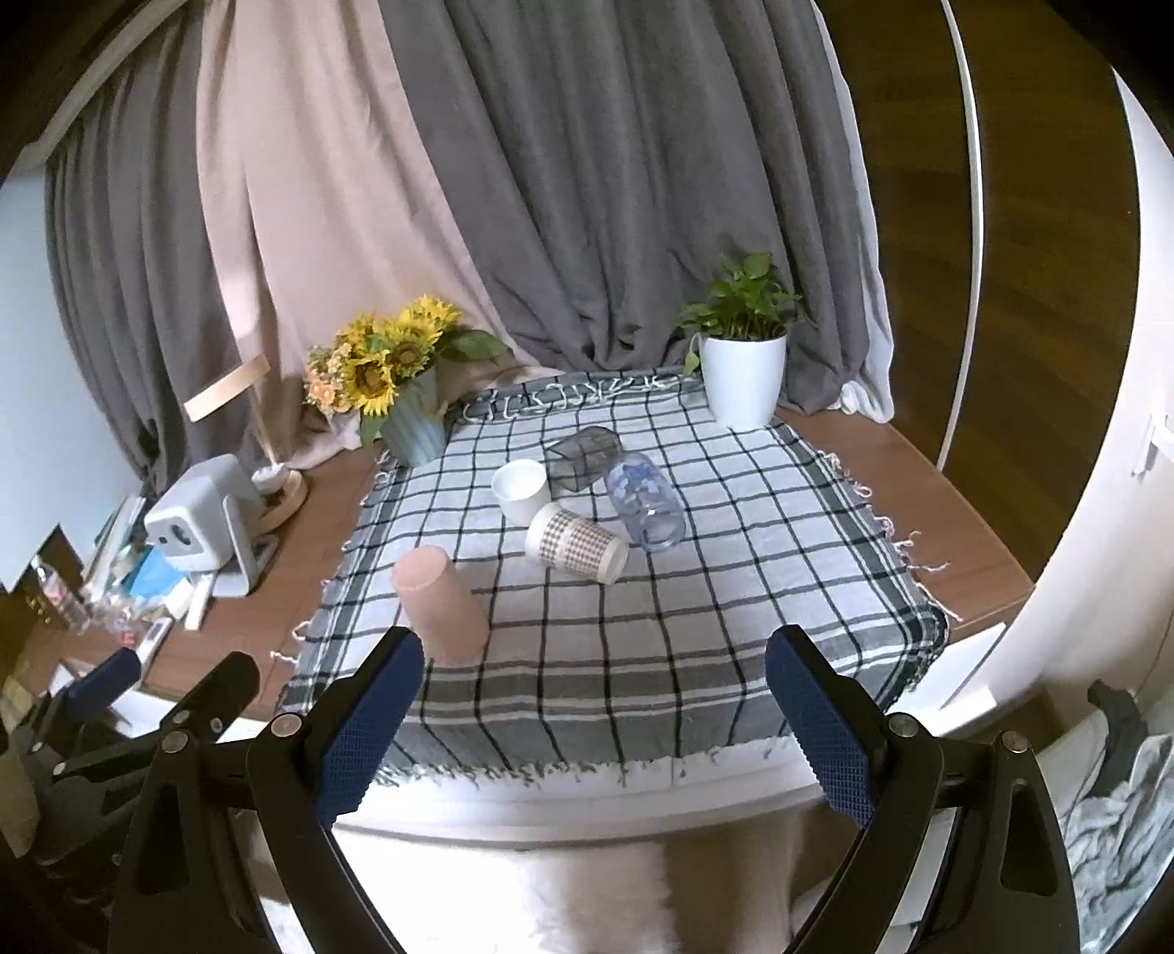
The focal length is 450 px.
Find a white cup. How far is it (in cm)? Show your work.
Position in the image: (519, 485)
Edge pixels: (497, 503), (547, 481)
Apparent size = √((547 - 497)² + (503 - 481)²) = 55 px
Real size ≈ 6.4 cm
Distance from the camera = focal length × real size / apparent size = 450 × 6.4 / 55 = 52.4 cm
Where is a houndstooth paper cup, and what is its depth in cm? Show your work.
Position in the image: (560, 538)
Edge pixels: (530, 524), (622, 570)
Apparent size = √((622 - 530)² + (570 - 524)²) = 103 px
Real size ≈ 10.6 cm
Distance from the camera = focal length × real size / apparent size = 450 × 10.6 / 103 = 46.3 cm
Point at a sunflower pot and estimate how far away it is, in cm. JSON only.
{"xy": [413, 435], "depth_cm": 69.8}
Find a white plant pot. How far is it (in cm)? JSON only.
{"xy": [743, 372], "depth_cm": 61.0}
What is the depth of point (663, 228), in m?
0.644
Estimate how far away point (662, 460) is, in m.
0.641
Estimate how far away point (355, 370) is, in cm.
55.5
